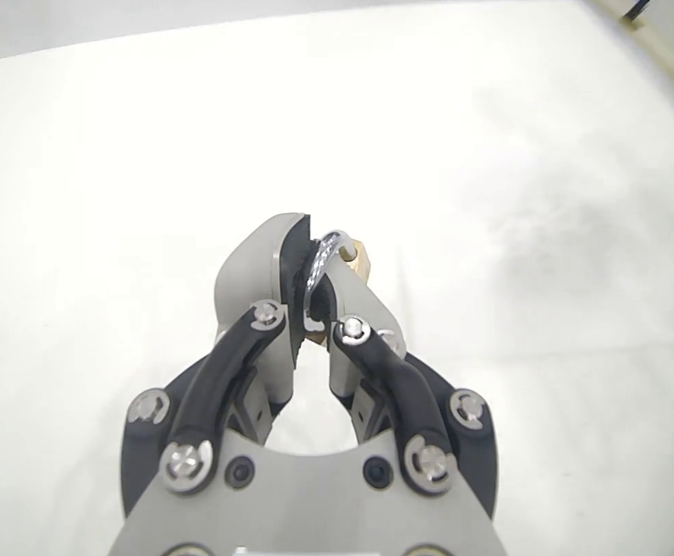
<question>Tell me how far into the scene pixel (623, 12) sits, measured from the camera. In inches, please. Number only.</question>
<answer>82.0</answer>
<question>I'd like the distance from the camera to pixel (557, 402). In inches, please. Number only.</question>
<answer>10.6</answer>
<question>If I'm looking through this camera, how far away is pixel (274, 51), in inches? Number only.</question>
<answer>11.6</answer>
